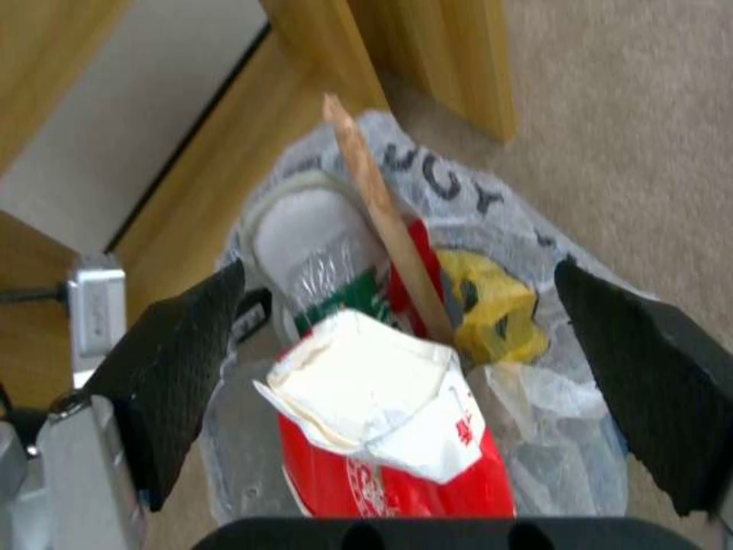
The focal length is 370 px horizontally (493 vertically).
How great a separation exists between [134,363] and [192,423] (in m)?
0.021

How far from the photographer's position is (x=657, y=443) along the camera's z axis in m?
0.082

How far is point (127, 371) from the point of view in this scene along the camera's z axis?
0.073m

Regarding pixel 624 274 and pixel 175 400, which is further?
pixel 624 274

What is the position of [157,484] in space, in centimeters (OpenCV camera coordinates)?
(-4.2, 3.1, 7.4)

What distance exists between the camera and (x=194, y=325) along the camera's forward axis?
89 millimetres

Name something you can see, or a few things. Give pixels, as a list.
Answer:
- wooden stick (386, 222)
- yellow wrapper (493, 309)
- white slipper (306, 237)

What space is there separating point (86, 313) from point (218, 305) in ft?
0.493

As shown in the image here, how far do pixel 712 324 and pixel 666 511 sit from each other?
178 mm

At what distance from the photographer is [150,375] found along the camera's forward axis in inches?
2.84

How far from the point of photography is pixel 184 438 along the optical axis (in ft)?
0.278

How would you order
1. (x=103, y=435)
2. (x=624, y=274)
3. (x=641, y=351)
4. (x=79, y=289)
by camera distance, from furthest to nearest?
(x=624, y=274), (x=79, y=289), (x=641, y=351), (x=103, y=435)

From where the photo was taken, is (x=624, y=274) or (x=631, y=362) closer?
(x=631, y=362)

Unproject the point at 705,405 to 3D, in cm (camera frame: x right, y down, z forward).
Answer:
(6.6, 1.9, 7.1)

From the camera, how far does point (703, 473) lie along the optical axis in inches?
2.83

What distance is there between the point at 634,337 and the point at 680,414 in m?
0.016

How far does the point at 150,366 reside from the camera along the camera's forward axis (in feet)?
0.239

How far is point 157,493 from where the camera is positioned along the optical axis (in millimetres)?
75
